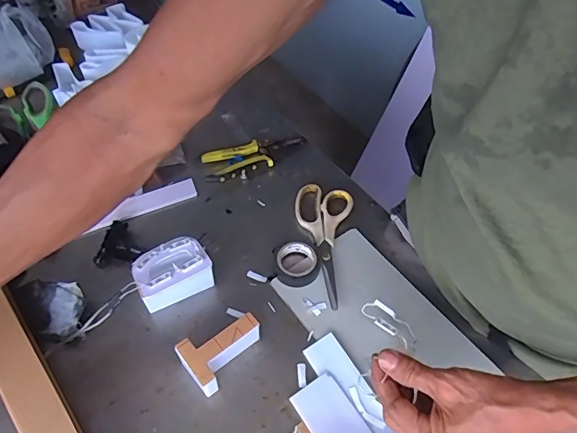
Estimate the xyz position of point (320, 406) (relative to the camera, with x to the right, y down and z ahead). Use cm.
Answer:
(3.3, 19.7, 46.0)

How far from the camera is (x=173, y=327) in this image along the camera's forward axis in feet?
1.68

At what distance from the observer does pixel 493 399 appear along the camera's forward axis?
0.34 m

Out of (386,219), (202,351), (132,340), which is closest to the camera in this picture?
(202,351)

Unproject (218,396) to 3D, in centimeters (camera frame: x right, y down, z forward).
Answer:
(-7.4, 19.1, 47.0)

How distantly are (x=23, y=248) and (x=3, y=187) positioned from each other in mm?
52

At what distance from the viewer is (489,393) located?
34.5 cm

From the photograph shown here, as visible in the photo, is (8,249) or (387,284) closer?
(8,249)

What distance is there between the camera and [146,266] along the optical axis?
506 millimetres

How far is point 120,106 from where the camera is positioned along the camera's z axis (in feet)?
1.07

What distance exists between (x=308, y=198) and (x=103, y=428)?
1.220 ft

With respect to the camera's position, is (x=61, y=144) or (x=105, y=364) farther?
(x=105, y=364)

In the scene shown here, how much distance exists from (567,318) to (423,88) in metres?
1.05

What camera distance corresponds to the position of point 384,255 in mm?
585

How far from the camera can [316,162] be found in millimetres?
673

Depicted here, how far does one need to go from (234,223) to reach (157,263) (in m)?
0.13

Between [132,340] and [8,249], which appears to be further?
[132,340]

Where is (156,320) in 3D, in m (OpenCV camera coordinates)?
(-0.153, 0.121, 0.517)

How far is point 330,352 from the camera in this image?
19.40 inches

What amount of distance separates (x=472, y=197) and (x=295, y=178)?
1.105 feet

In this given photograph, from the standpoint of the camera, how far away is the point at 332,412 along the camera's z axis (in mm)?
458

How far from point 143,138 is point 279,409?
305 mm

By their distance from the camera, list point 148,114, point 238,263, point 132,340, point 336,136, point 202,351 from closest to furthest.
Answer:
point 148,114, point 202,351, point 132,340, point 238,263, point 336,136
